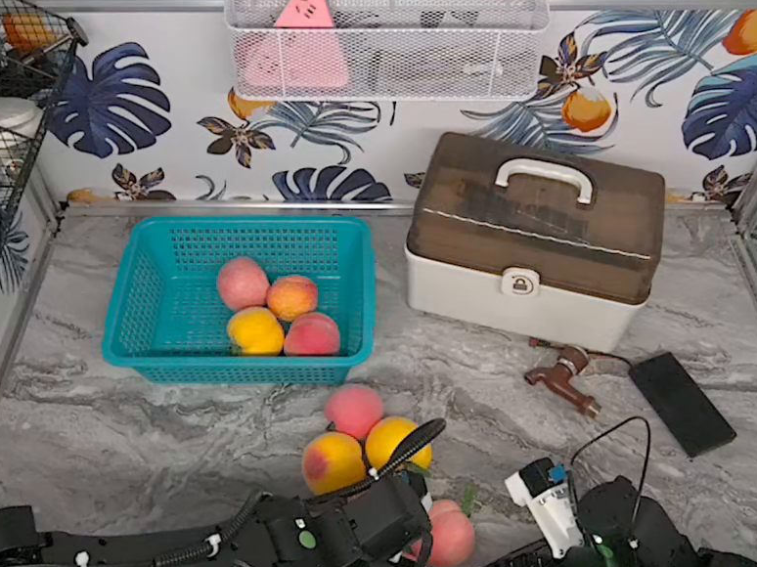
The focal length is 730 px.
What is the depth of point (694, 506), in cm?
91.7
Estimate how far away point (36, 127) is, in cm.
83.8
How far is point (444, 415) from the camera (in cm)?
99.8
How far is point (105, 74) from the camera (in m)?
1.072
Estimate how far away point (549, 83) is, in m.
1.085
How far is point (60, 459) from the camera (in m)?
0.955
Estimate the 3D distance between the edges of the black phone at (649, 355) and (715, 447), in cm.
14.5
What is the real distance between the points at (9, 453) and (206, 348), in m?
0.291
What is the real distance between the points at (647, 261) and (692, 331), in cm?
23.4
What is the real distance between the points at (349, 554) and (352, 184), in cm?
75.2
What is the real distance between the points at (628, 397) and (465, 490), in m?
0.281
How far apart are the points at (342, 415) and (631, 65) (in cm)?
65.2
